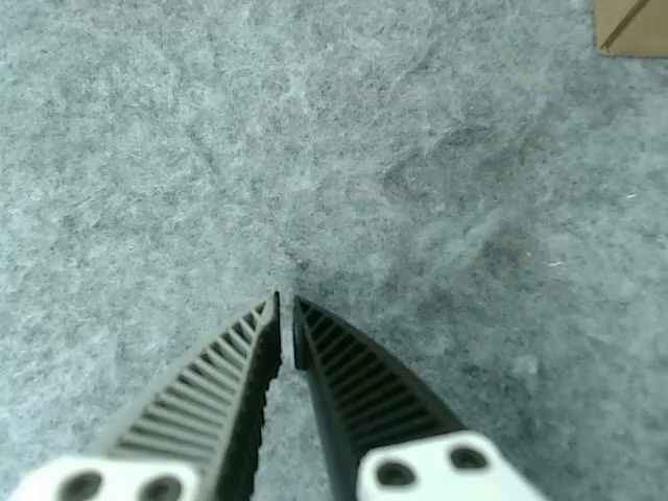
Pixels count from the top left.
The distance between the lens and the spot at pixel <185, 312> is 15.4 cm.
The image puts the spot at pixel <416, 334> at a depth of 14.8 cm.
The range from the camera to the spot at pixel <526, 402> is 14.2 cm.
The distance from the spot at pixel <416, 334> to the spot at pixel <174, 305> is 7.9 cm.
